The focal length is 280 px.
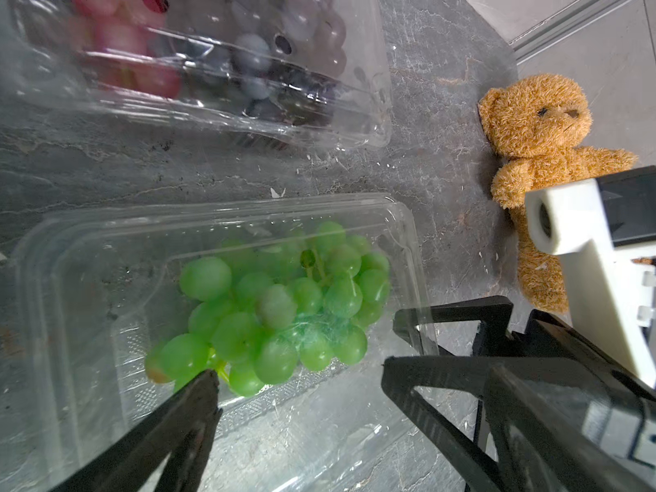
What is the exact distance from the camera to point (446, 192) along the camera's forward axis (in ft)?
1.028

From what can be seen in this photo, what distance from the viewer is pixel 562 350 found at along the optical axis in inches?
4.67

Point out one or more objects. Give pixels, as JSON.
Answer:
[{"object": "small clear plastic clamshell container", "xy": [217, 209]}]

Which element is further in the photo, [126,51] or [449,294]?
[449,294]

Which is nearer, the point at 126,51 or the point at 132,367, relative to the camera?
the point at 126,51

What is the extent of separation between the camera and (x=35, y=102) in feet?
0.451

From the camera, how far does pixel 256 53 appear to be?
133 millimetres

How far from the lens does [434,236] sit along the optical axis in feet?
0.963

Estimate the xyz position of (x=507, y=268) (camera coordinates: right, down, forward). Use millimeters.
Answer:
(265, 31, 381)

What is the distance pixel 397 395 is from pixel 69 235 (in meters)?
0.167

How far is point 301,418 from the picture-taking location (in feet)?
0.632

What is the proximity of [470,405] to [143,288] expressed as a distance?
326 mm

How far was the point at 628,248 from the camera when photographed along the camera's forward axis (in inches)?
4.12

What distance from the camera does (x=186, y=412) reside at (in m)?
0.085

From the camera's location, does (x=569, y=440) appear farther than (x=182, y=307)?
No

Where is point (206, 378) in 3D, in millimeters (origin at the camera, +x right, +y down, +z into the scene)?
(-39, 40, 95)

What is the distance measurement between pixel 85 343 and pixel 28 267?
0.038 metres

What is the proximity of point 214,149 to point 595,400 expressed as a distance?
8.44 inches
